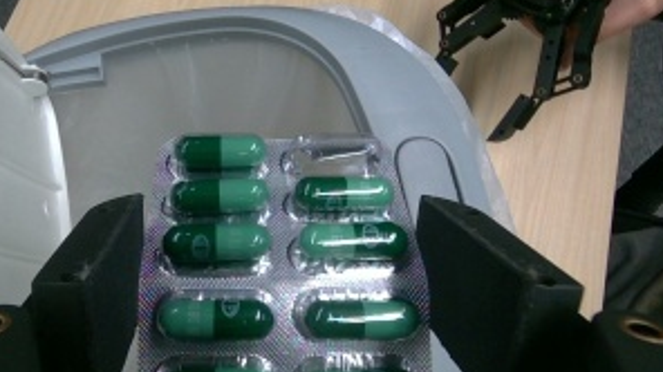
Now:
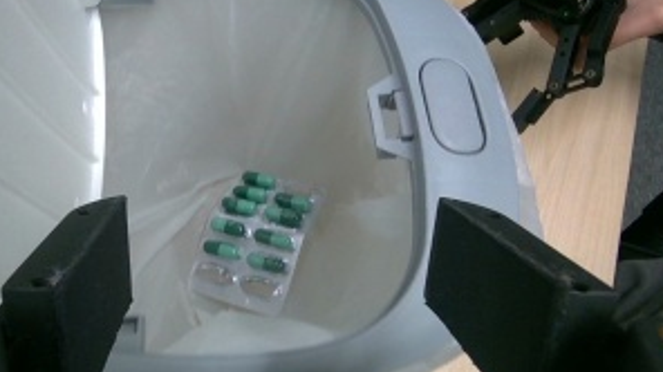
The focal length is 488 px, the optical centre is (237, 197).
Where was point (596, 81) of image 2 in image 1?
[584, 84]
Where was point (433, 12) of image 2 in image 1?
[405, 78]
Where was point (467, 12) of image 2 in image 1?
[444, 13]
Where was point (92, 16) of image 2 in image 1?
[42, 104]
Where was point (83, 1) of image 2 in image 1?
[30, 92]
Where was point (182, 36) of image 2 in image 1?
[142, 105]
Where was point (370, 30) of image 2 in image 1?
[340, 97]
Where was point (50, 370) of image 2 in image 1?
on the gripper
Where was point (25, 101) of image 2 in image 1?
out of view
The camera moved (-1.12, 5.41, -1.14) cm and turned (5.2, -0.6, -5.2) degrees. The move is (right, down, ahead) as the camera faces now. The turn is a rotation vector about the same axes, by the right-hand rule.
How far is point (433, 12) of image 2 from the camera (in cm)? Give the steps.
Match in image 1: (405, 78)
Lens distortion: small
With the camera's turn undone = (405, 78) rotated by (-5.2, 0.6, 5.2) degrees = (416, 139)
Disparity in y = 139 - 12 = 127 px
Pixels from centre = 139 - 197 = -58 px
Depth = (focal length · move down - pixels from centre · move ahead) / disparity = (488 · 5.41 - (-58) · (-1.14)) / 127 = (2640.08 - 66.12) / 127 = 2573.96 / 127 = 20.3 cm
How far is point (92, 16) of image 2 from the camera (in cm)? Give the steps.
Match in image 1: (42, 104)
Lens distortion: small
With the camera's turn undone = (42, 104) rotated by (-5.2, 0.6, 5.2) degrees = (58, 133)
Disparity in y = 133 - 16 = 117 px
Pixels from centre = 133 - 197 = -64 px
Depth = (focal length · move down - pixels from centre · move ahead) / disparity = (488 · 5.41 - (-64) · (-1.14)) / 117 = (2640.08 - 72.96) / 117 = 2567.12 / 117 = 21.9 cm
